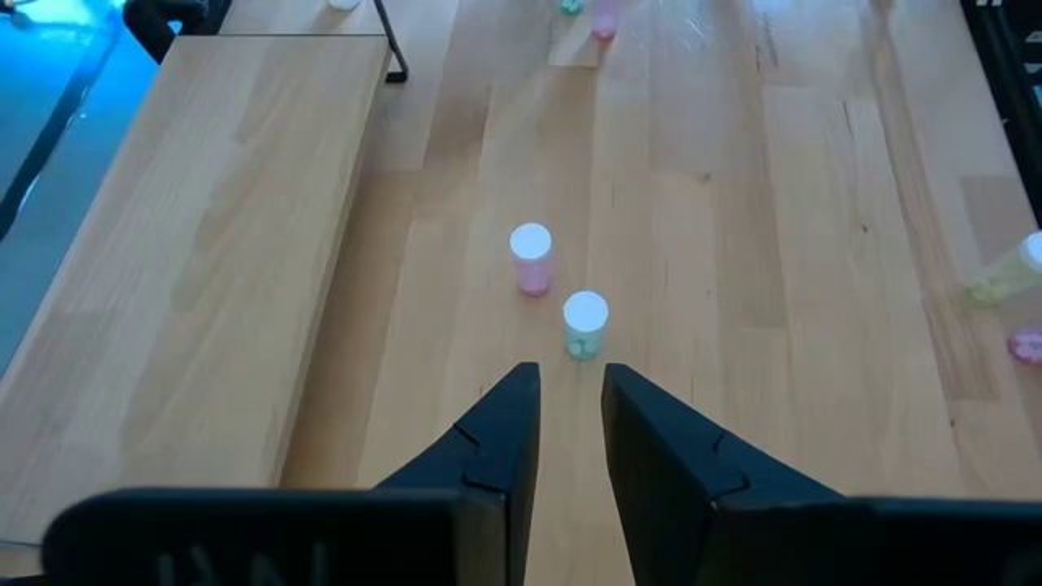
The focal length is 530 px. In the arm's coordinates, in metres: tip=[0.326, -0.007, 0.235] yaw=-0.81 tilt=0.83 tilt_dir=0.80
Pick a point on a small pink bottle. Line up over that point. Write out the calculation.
Small pink bottle: pixel (529, 236)
Spot straight below the gripper: (564, 510)
Gap right in the image ≈ -0.017 m
Gap up in the image ≈ 0.157 m
Image right, in the arm's axes = (cos(yaw), sin(yaw)) = (cos(-0.81), sin(-0.81)) = (0.689, -0.724)
Image up, in the arm's axes = (-sin(yaw), cos(yaw)) = (0.724, 0.689)
Move = gap right * image right + gap up * image up = -0.017 * (0.689, -0.724) + 0.157 * (0.724, 0.689) = (0.102, 0.120) m
Target = tip + move = (0.326, -0.007) + (0.102, 0.120) = (0.428, 0.113) m
Length of the move = sqrt(0.102^2 + 0.120^2) = 0.157 m
Lined up before the move (within 0.02 m)? 0.157 >= 0.02, so no
